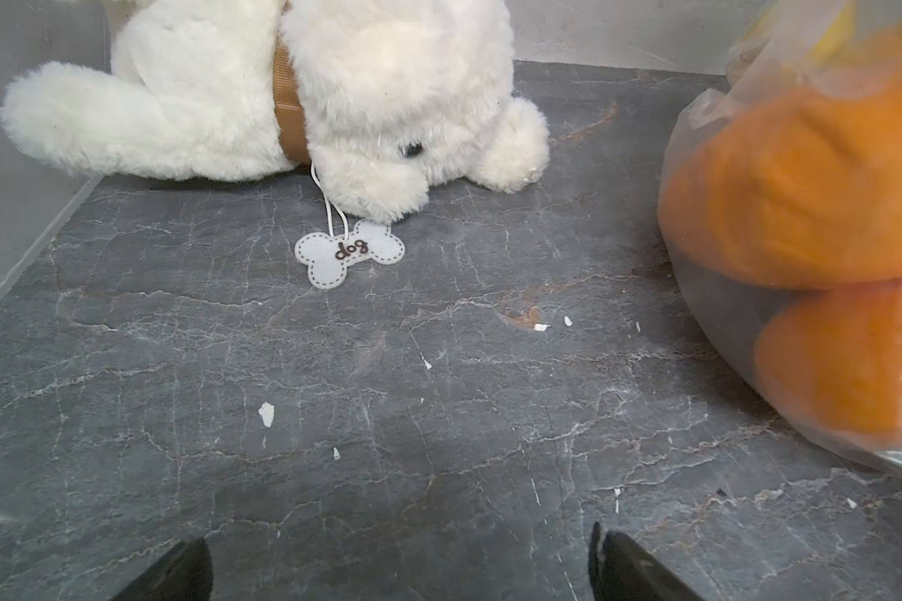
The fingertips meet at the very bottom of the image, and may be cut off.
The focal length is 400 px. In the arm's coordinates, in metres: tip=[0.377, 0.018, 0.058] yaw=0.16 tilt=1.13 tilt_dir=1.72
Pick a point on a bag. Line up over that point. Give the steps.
Bag: at (815, 185)
Going straight down, the gripper lands at: (402, 592)
Error right in the image ≈ 0.122 m
Error up in the image ≈ 0.086 m
Image right, in the arm's axes = (cos(yaw), sin(yaw)) = (cos(0.16), sin(0.16)) = (0.987, 0.159)
Image up, in the arm's axes = (-sin(yaw), cos(yaw)) = (-0.159, 0.987)
Move = error right × image right + error up × image up = 0.122 × (0.987, 0.159) + 0.086 × (-0.159, 0.987) = (0.107, 0.104) m
Goal = tip + move = (0.377, 0.018) + (0.107, 0.104) = (0.484, 0.122) m
Distance to move = √(0.107² + 0.104²) = 0.149 m
Lined up to begin with (within 0.02 m)? 0.149 ≥ 0.02, so no
